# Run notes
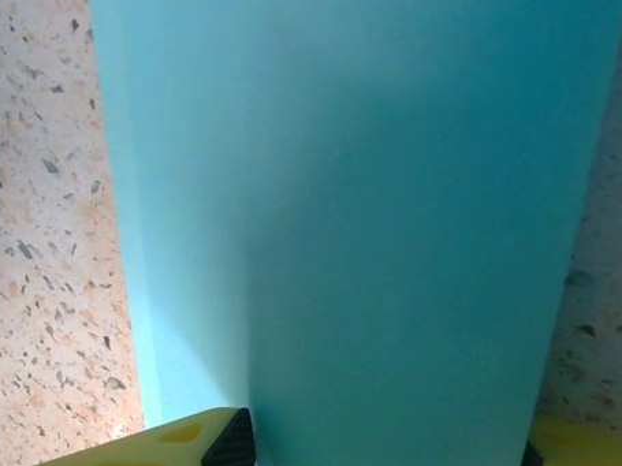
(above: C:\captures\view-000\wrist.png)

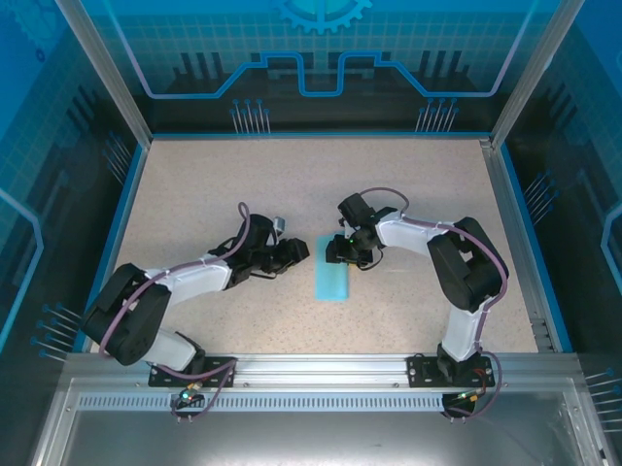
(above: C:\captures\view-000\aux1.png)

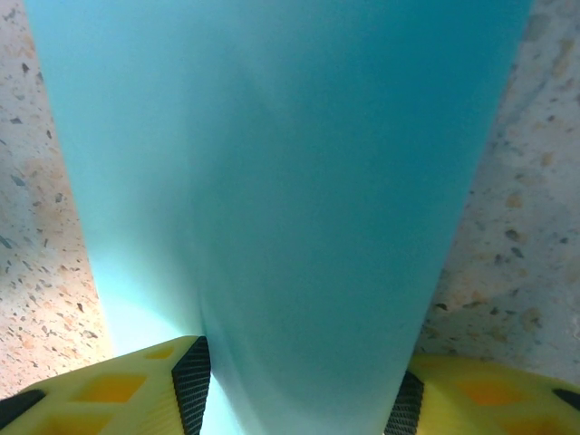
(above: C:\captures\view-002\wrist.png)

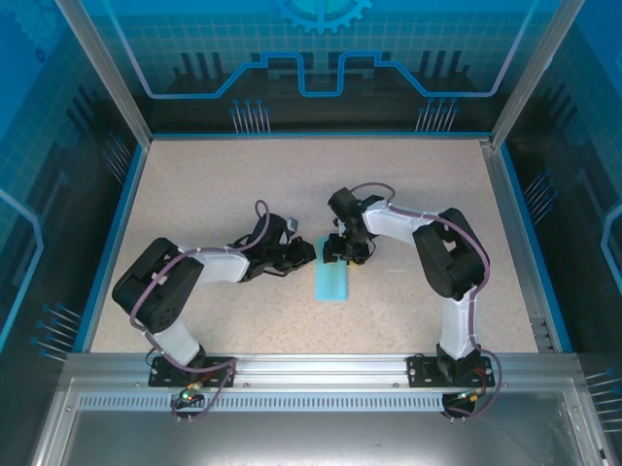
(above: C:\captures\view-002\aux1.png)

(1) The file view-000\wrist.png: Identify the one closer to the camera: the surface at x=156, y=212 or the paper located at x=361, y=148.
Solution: the paper located at x=361, y=148
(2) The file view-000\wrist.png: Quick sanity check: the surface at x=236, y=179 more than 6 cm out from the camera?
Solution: yes
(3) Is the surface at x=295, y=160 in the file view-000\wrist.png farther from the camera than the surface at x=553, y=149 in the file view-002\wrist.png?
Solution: yes
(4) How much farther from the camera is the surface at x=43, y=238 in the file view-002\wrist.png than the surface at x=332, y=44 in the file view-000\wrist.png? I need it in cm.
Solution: 2.6 cm
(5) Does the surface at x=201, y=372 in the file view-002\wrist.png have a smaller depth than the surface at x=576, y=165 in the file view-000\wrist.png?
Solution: no
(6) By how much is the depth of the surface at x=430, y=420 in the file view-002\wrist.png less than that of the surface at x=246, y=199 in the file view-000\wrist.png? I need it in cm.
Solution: 2.8 cm
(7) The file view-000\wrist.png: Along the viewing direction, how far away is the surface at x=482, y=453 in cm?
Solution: 8.0 cm
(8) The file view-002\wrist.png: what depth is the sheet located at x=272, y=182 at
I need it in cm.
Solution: 7.0 cm
